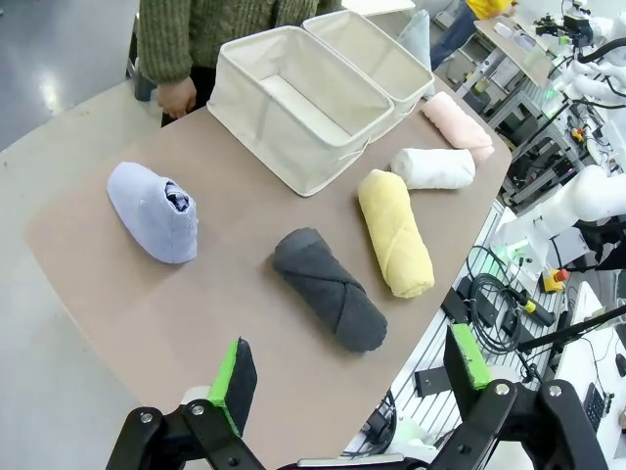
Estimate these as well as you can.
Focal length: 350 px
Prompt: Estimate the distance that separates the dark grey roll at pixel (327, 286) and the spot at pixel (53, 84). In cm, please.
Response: 198.5 centimetres.

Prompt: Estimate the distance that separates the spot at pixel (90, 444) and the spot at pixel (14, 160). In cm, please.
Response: 130.5 centimetres.

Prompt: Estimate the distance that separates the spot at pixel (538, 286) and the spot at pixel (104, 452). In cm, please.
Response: 160.6 centimetres.

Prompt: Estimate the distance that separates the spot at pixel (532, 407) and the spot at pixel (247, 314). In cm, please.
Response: 46.1 centimetres.

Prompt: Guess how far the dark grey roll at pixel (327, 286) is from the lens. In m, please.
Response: 0.493 metres.

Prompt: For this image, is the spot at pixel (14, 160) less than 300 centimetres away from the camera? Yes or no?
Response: Yes.

